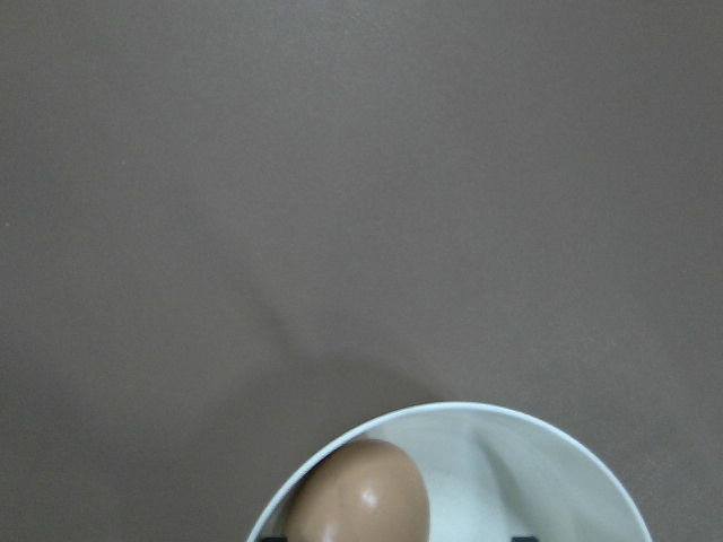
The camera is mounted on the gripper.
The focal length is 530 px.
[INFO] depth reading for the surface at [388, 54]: 194 mm
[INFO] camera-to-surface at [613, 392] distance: 198 mm
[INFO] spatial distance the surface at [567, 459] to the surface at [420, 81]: 137 mm
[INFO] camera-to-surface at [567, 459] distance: 152 mm
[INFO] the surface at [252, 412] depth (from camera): 181 mm
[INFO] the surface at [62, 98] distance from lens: 179 mm
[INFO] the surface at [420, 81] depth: 195 mm
